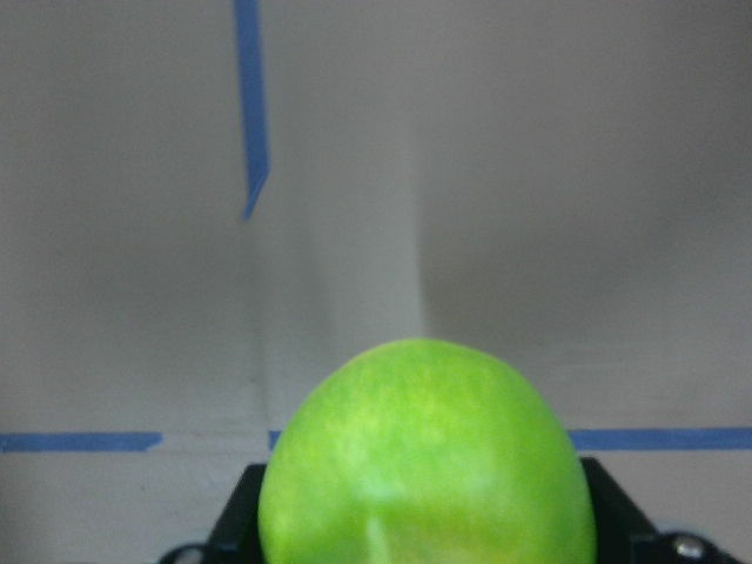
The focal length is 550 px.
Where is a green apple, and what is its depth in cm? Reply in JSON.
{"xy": [427, 455], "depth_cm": 12.1}
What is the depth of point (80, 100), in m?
0.225
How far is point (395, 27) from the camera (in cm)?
20.4
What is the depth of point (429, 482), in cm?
11.9
